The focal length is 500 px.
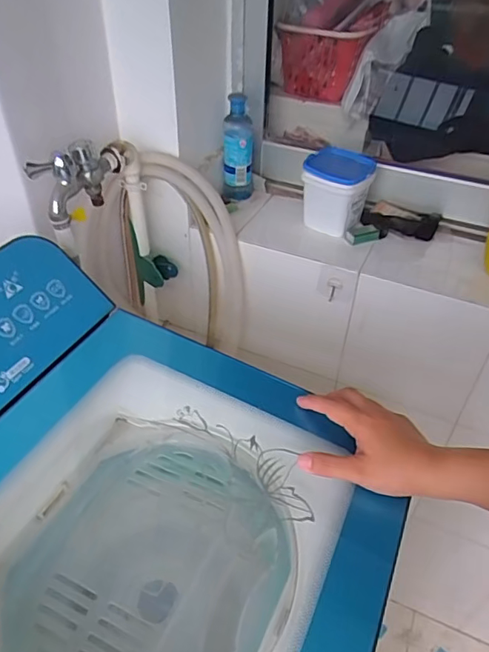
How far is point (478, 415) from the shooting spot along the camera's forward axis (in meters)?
0.781

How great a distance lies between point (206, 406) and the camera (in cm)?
53.9

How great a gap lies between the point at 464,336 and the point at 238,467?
0.394 meters

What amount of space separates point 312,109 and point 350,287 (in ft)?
1.087

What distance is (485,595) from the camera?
1082 mm

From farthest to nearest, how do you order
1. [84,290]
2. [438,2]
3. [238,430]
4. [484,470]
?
[438,2] → [84,290] → [238,430] → [484,470]

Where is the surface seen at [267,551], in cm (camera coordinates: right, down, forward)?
(2.1, 20.5, 45.4)

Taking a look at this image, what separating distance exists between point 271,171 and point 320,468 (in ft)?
1.852

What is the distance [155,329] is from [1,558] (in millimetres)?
271

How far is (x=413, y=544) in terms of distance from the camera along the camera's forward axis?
108.8 cm

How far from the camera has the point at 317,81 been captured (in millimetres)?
853

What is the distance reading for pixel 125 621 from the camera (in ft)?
1.358

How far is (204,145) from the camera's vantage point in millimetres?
939

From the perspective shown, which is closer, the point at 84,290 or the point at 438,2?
the point at 84,290

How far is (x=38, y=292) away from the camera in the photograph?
0.554 meters

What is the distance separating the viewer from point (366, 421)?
0.466 metres

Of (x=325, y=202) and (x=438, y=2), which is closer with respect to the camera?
(x=325, y=202)

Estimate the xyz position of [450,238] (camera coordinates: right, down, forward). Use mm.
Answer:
(329, -139, 800)

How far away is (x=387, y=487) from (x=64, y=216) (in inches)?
18.92

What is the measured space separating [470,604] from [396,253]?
831 millimetres

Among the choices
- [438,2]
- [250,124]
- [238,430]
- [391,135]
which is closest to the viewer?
[238,430]

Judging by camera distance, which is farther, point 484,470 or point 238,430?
point 238,430

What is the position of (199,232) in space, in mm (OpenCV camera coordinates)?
(-70, -147, 784)
